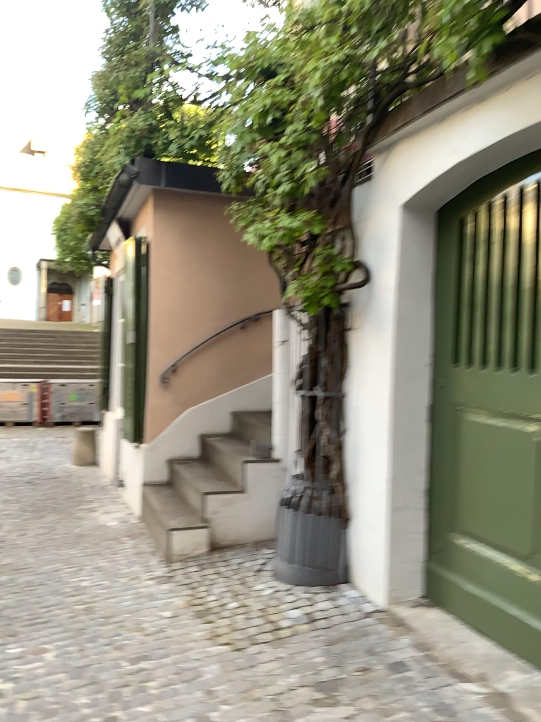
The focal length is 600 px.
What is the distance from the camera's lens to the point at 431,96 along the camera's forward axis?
249 centimetres

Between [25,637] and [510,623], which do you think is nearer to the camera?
[510,623]

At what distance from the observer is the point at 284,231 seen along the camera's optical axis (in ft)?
10.5

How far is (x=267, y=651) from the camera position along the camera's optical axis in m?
2.40

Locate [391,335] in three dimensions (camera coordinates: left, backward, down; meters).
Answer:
(-0.57, -2.82, -0.08)

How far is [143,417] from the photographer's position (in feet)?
16.0

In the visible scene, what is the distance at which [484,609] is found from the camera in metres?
2.43

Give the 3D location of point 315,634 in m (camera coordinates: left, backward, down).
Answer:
(-0.19, -2.51, 1.17)

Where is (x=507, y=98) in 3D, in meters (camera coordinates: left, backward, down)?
(-0.86, -2.18, -0.92)

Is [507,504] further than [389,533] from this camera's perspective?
No

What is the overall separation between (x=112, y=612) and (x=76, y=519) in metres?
1.88

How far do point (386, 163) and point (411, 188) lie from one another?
0.35 m

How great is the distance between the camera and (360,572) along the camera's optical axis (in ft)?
9.68

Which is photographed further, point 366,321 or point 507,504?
point 366,321

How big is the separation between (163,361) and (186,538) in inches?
66.8

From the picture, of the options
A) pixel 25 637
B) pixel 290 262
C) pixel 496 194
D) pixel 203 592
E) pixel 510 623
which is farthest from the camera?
pixel 290 262

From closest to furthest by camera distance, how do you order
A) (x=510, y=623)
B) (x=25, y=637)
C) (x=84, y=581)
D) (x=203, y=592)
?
(x=510, y=623)
(x=25, y=637)
(x=203, y=592)
(x=84, y=581)

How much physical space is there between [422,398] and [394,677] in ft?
3.80

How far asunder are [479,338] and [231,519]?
2.01 metres

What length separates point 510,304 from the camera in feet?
7.81

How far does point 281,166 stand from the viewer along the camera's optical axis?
3.30m

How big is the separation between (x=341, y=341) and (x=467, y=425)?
0.90 metres

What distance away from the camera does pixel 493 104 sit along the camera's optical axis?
2.24 meters
